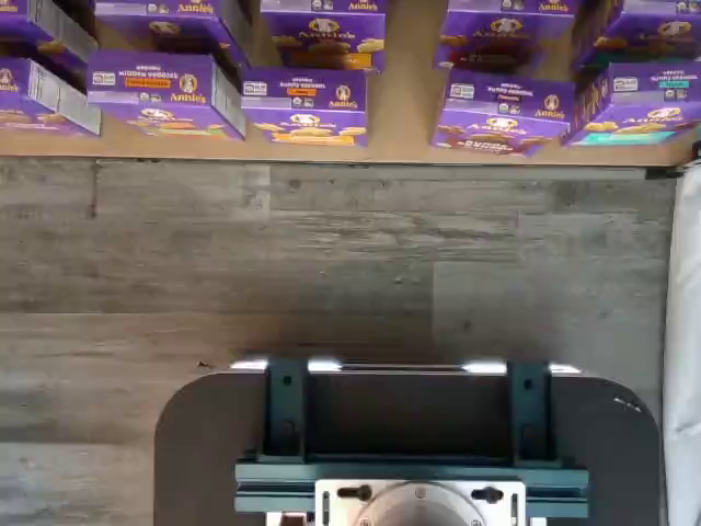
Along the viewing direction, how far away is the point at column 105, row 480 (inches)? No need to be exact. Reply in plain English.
39 inches from the camera.

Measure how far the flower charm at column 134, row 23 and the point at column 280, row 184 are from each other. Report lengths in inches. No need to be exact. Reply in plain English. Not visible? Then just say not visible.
not visible

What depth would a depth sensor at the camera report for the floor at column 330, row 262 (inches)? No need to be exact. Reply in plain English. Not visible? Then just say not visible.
About 39 inches.

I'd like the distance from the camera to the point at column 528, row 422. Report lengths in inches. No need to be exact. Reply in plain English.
It's about 25 inches away.

